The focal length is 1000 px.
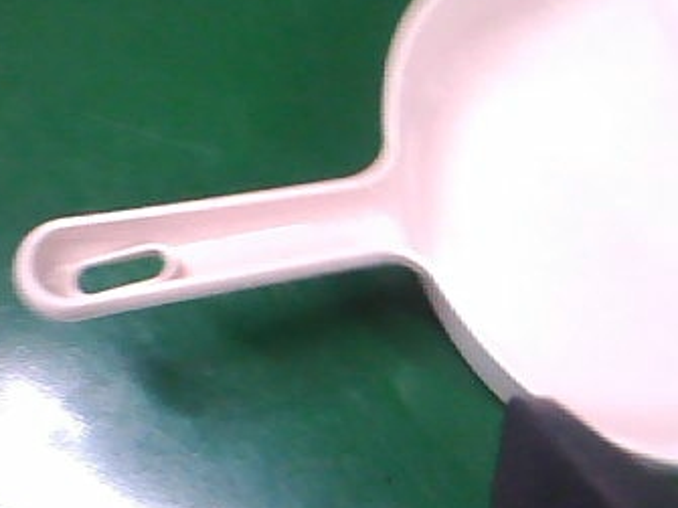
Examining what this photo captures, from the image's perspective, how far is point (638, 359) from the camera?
15.07 inches

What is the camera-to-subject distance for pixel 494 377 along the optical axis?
0.358m

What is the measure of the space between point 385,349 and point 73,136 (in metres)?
0.159

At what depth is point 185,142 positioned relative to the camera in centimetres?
41.6

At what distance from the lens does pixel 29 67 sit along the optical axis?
16.92 inches

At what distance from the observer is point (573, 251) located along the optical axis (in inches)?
15.66

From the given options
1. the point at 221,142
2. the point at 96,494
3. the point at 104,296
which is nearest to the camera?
the point at 104,296

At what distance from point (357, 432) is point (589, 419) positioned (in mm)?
82

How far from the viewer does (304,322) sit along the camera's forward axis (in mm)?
388

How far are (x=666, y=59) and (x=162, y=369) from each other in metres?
0.244

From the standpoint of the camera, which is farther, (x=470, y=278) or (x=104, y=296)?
(x=470, y=278)

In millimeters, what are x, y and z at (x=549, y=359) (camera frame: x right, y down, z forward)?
(76, 38, 380)

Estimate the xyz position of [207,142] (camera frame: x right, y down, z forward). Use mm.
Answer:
(-56, -47, 416)

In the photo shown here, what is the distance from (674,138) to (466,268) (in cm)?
10.3

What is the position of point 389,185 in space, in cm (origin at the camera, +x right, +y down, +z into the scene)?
(1.6, -2.3, 33.8)

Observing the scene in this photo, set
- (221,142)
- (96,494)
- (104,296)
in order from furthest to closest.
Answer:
1. (221,142)
2. (96,494)
3. (104,296)

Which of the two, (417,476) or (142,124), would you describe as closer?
(417,476)

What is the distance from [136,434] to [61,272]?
3.74 inches

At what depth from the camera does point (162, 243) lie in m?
0.309

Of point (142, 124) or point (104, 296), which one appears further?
point (142, 124)

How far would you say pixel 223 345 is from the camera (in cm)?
38.3

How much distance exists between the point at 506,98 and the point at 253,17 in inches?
4.58

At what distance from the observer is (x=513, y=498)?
126 millimetres
